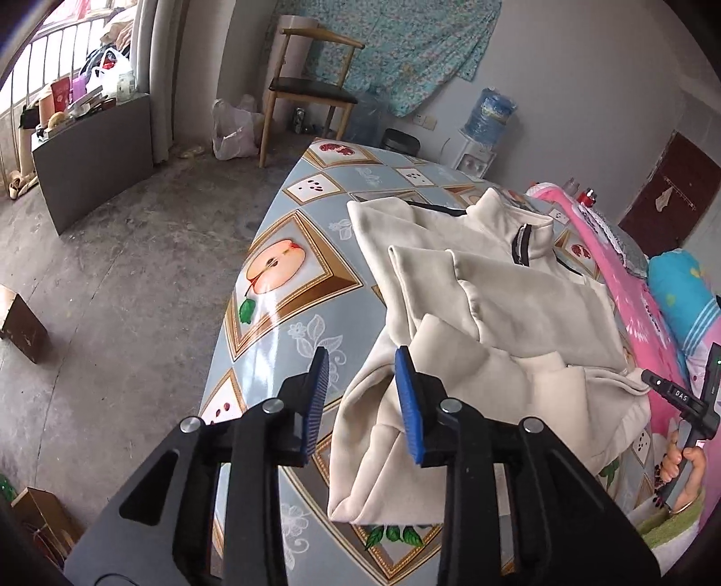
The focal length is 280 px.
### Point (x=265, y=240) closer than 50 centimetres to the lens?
yes

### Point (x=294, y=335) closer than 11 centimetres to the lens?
no

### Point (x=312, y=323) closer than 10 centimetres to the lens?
no

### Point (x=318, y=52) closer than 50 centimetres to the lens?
no

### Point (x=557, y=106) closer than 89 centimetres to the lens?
no

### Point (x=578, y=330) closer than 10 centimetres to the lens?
no

